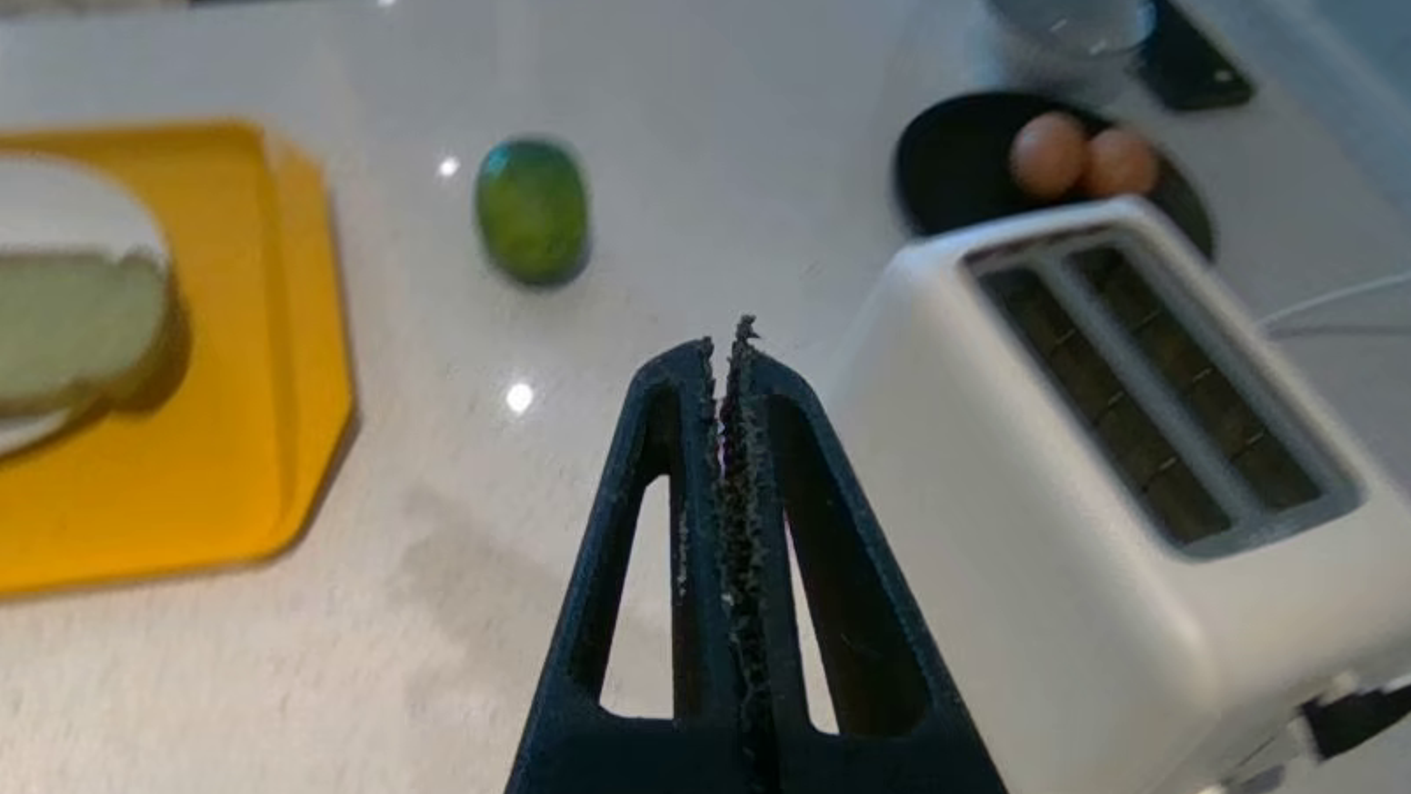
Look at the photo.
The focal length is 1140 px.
### If this photo were cropped to just its right half, would most of the white toaster survive the crop?
A) yes B) no
A

### If the only one of the white toaster and the lime left unmoved is the one nearest the lens, is the lime left unmoved?
A) yes B) no
B

### To bring the camera into contact with one of the white toaster or the lime, which needs less travel?
A) the lime B) the white toaster
B

### Which half of the frame is the better place to drop a tool that must not touch the white toaster, right or left?
A) right B) left
B

